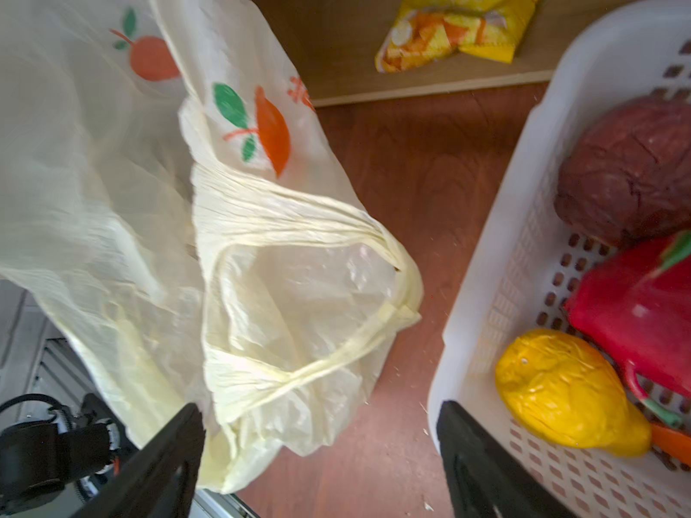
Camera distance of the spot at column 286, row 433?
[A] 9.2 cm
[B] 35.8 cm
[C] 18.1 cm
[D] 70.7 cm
[C]
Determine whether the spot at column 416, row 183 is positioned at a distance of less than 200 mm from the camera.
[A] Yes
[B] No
[B]
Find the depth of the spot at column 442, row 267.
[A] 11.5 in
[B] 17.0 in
[A]
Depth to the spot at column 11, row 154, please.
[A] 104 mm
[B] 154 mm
[B]
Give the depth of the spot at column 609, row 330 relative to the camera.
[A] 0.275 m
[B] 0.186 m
[B]
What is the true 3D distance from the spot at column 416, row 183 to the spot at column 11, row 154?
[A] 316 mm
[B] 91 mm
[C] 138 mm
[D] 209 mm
[A]
